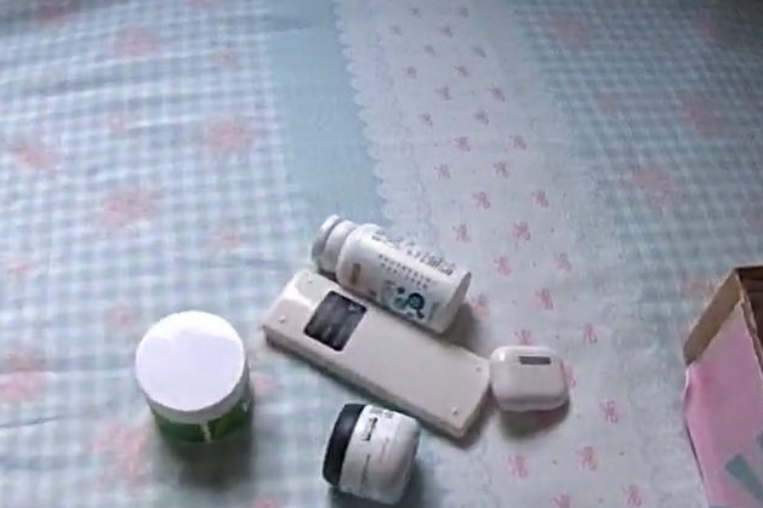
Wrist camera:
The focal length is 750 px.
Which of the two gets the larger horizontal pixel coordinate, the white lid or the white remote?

The white remote

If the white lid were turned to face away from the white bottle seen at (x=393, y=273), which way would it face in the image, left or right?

Left

